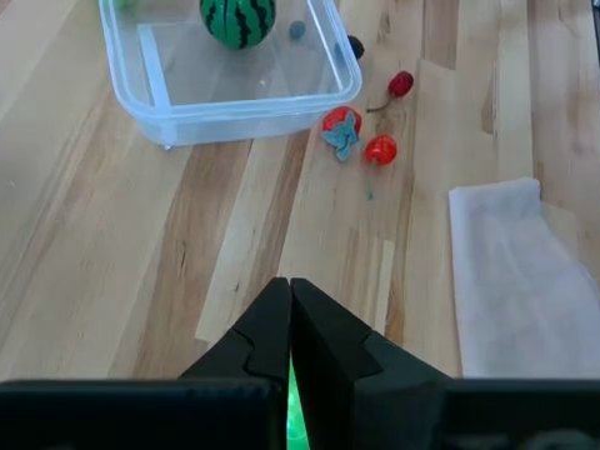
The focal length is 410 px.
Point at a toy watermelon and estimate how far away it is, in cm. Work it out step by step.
Pixel: (238, 19)
Endpoints: (205, 24), (273, 24)
Size in pixels = 273 - 205 = 68 px
Real size: about 5.4 cm
Distance from the camera = focal length * real size / size in pixels = 410 * 5.4 / 68 = 32.6 cm
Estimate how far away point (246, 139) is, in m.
0.32
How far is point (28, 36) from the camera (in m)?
0.31
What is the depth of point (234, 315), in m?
0.27
